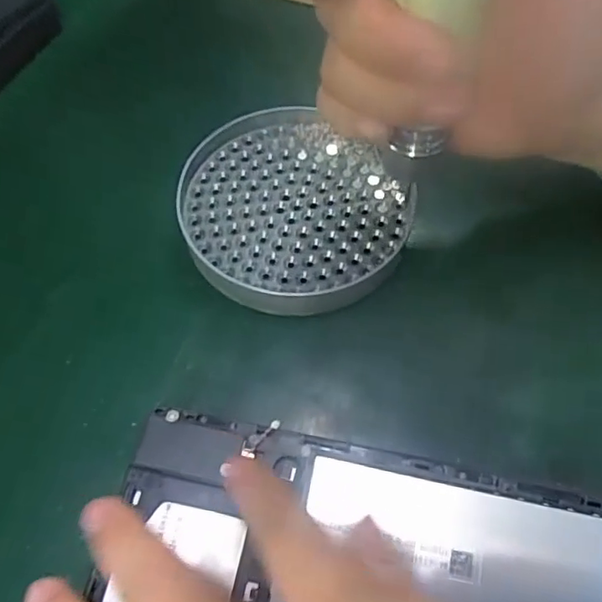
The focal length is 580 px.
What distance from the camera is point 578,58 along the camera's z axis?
18.5cm

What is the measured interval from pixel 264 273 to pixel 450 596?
15.2cm

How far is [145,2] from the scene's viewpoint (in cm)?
39.8

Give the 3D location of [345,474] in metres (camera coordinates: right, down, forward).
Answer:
(0.017, 0.064, 0.212)

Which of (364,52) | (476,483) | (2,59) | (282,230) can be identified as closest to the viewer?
(364,52)

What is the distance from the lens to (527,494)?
20.8cm

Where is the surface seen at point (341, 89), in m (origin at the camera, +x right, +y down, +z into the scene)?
(0.014, -0.075, 0.205)

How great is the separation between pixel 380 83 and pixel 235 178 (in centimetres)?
12.1

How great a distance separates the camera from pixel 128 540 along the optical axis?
176mm

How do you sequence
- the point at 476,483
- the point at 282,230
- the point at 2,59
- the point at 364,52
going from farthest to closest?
the point at 2,59 → the point at 282,230 → the point at 476,483 → the point at 364,52

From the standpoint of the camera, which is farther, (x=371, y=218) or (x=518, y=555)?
(x=371, y=218)

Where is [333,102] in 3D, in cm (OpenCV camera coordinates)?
(1.2, -7.3, 21.3)

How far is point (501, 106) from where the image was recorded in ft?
0.66

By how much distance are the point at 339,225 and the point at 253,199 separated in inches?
1.82

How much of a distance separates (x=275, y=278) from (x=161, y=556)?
134 mm

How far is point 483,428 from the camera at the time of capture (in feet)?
0.82

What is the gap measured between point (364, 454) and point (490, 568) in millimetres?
57

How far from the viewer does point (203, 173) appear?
29.9 cm

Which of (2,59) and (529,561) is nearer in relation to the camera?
(529,561)

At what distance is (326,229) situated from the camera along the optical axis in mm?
283

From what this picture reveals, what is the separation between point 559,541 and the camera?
0.20m

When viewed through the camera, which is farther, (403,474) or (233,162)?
(233,162)

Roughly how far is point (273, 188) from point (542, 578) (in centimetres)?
20.6
